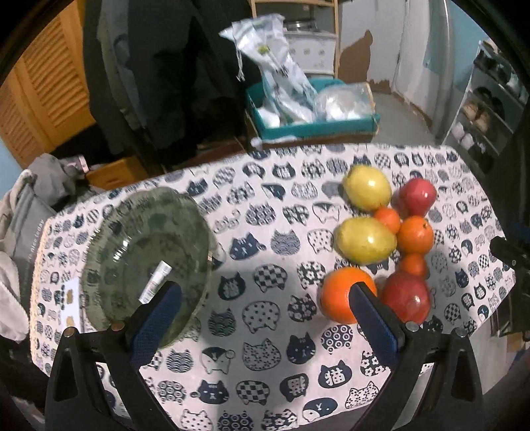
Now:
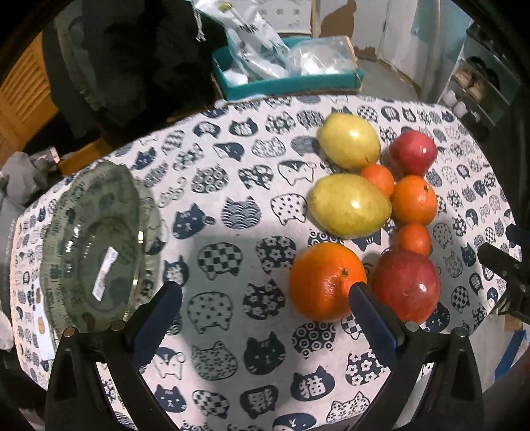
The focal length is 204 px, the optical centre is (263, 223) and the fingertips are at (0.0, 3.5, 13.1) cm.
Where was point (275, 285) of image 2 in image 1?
[310, 297]
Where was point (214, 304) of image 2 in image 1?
[265, 310]
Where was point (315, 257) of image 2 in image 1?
[339, 277]
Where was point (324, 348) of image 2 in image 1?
[344, 346]
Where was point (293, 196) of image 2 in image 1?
[323, 231]
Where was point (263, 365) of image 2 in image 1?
[300, 357]
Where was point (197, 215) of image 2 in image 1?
[252, 242]
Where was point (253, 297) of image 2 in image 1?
[295, 305]
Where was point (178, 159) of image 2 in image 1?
[231, 194]
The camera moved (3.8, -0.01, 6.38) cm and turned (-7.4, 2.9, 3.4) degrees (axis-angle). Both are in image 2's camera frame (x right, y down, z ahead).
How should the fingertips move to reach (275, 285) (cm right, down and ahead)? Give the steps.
Same point in image 1: (310, 297)
Lens distortion: too large to triangulate
Estimated depth ~ 18.0 cm
Right of the camera = (x - centre x) * depth / focal length = (275 - 263) * 18.0 / 204 = 1.1 cm
Down from the camera = (y - centre y) * depth / focal length = (285 - 223) * 18.0 / 204 = 5.5 cm
Offset = (right, down, depth) - fingertips = (1.1, 5.5, 18.0) - (0.0, 3.5, 13.1) = (1.1, 2.0, 4.9) cm
Between the fingers? no
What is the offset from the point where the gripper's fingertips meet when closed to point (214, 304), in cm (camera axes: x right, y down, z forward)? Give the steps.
Same point in image 1: (265, 310)
Lens distortion: too large to triangulate
Estimated depth ~ 16.3 cm
Right of the camera ~ -4.2 cm
Down from the camera ~ 6.9 cm
Offset = (right, down, depth) - fingertips = (-4.2, 6.9, 16.3) - (0.0, 3.5, 13.1) = (-4.2, 3.4, 3.2) cm
Between the fingers? no
